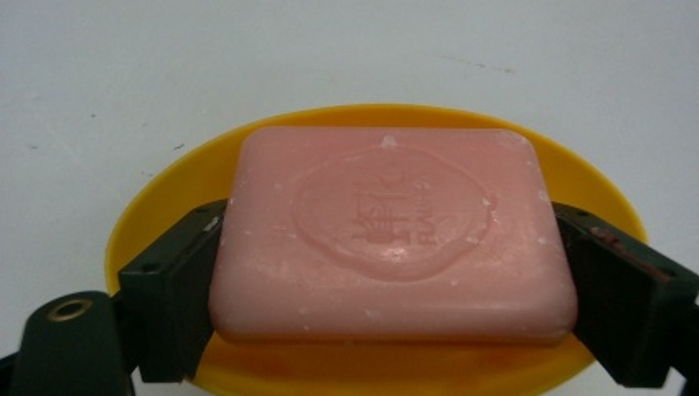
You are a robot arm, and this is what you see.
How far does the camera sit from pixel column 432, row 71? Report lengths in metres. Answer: 0.176 metres
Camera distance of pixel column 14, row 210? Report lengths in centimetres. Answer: 14.3 centimetres
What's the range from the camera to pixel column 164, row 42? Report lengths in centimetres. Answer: 17.9 centimetres
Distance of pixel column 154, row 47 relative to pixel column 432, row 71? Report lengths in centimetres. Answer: 13.9 centimetres
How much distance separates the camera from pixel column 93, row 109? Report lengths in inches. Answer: 6.4 inches
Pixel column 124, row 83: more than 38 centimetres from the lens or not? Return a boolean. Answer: False
